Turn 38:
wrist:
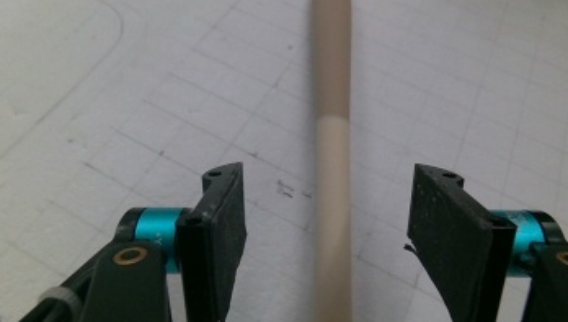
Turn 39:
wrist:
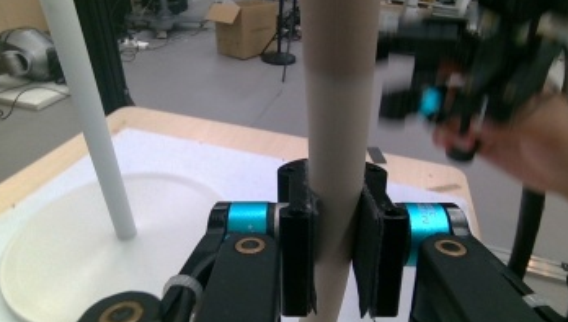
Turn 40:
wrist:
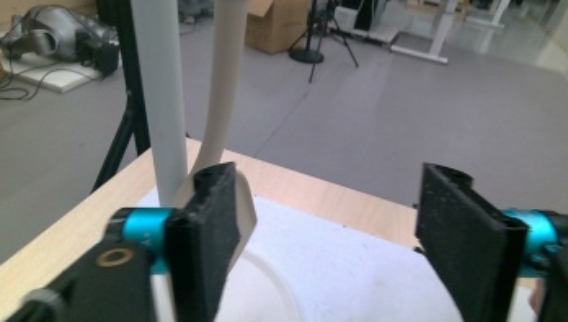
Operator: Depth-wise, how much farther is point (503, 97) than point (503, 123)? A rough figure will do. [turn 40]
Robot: 36 cm
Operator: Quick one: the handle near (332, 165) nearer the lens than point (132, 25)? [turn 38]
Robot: yes
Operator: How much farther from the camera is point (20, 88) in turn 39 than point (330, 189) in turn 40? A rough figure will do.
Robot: 143 cm
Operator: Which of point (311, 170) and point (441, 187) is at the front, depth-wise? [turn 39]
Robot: point (311, 170)
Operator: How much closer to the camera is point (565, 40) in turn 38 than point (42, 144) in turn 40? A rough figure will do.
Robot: 128 cm
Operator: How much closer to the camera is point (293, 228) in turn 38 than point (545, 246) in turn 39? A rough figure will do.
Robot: 114 cm
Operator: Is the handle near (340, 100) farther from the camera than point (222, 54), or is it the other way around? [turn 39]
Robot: point (222, 54)
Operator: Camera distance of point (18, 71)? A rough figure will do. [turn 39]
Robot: 195 cm
